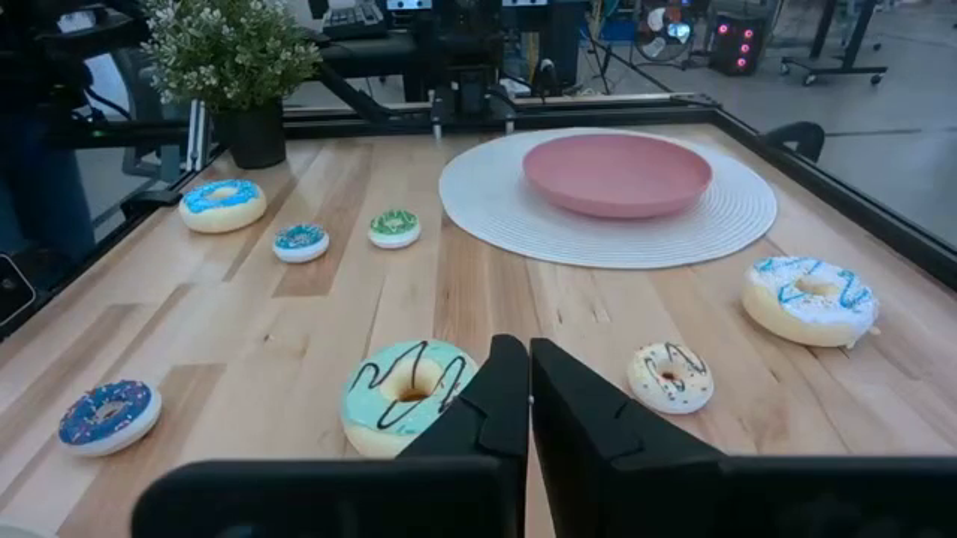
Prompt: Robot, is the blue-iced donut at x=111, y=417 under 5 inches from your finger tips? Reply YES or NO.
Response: NO.

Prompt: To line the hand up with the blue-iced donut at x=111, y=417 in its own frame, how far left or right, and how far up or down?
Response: 8.6 inches to the left, 4.6 inches down.

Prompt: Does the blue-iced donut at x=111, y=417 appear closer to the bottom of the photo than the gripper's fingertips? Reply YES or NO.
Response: YES.

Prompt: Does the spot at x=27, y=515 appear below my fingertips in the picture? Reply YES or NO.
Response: YES.

